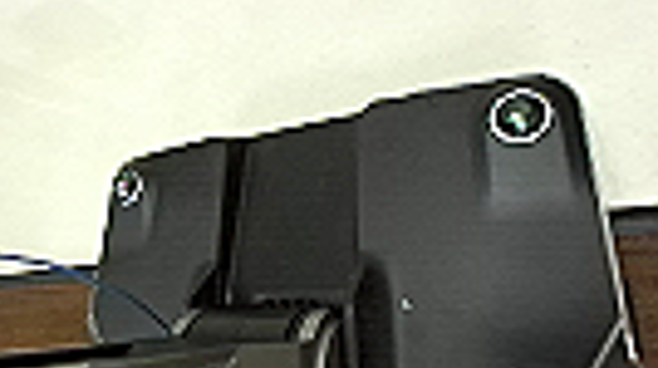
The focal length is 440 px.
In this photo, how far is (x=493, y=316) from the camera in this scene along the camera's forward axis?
421mm

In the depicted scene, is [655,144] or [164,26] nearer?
[655,144]

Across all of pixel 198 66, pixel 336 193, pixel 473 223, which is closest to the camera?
pixel 473 223

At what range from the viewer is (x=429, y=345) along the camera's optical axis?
0.430 m

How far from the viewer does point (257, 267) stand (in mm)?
562

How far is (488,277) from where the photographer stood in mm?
431

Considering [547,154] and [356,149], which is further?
[356,149]

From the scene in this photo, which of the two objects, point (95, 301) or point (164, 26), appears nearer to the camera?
point (95, 301)

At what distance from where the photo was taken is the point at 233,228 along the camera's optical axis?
587 millimetres

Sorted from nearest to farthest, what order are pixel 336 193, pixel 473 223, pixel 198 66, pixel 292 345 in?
pixel 292 345 → pixel 473 223 → pixel 336 193 → pixel 198 66

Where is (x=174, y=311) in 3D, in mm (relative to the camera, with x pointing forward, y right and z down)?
(558, -199, 165)

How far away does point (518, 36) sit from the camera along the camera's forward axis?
736 millimetres

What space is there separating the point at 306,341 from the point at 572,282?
0.791 ft

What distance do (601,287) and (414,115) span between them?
0.240 meters

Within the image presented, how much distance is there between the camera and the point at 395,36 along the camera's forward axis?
0.818 m

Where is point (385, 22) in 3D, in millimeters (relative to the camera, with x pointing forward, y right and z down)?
(836, 104, -302)

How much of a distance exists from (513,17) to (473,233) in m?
0.471

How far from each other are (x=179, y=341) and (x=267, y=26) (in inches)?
28.67

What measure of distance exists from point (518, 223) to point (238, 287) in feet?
1.109

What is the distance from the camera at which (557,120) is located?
442mm

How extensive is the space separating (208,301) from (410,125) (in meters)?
0.323

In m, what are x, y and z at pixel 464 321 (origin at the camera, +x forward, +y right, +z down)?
(0.427, 0.128, 0.131)

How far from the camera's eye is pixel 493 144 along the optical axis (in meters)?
0.458
